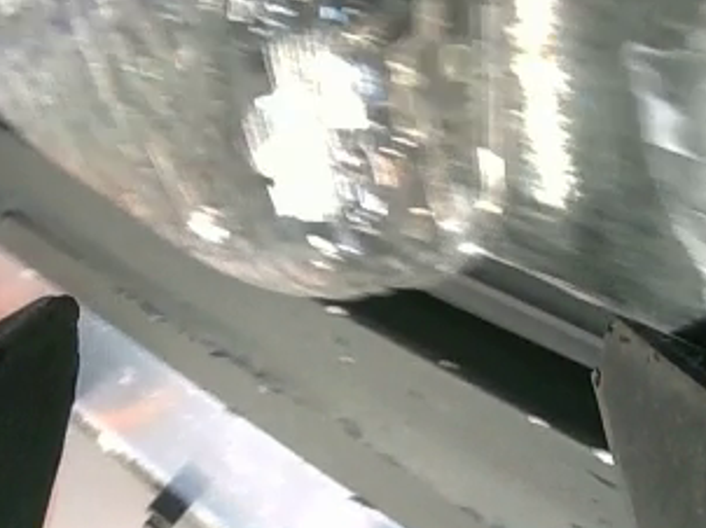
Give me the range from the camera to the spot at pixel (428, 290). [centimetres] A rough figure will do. 19
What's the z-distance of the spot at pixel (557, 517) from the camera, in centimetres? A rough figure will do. 20
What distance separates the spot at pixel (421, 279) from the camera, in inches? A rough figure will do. 6
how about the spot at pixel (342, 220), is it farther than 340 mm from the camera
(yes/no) No
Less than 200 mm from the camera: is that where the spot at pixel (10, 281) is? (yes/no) No
